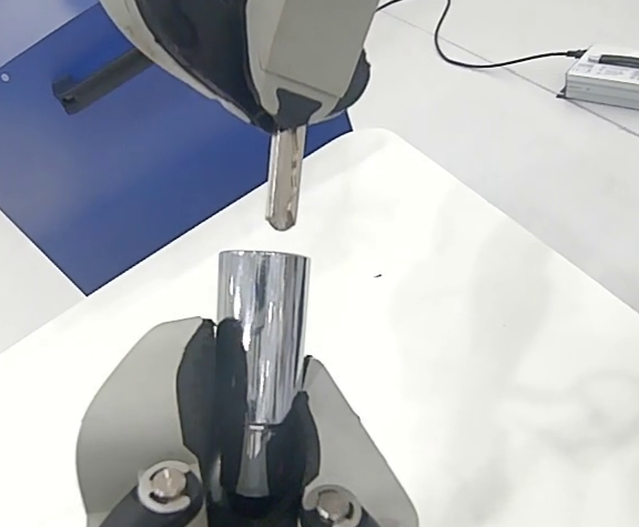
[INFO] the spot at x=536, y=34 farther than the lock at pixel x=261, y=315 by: 1.66 metres
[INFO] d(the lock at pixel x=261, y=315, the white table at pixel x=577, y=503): 0.27 metres
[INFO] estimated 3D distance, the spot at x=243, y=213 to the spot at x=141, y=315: 0.16 metres
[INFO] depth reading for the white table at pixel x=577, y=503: 0.30 metres
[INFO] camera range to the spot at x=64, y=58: 0.54 metres
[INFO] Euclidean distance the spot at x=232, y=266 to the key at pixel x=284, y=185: 0.02 metres
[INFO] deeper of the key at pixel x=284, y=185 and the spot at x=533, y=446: the spot at x=533, y=446
